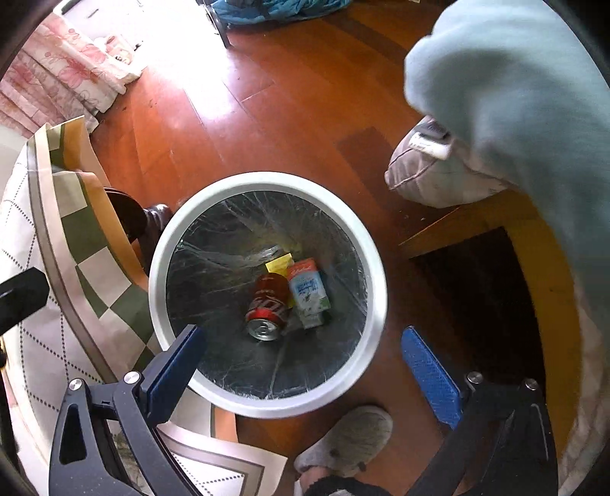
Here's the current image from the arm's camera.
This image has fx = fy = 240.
1. Report the point-to-point distance between point (x=264, y=435) and the slipper @ (x=351, y=439). Measure in cm. Tell me briefly.
About 22.8 cm.
2. Give the pixel coordinates of the red can.
(x=269, y=305)
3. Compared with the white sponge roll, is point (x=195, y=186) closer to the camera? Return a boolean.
I can't spot any white sponge roll.
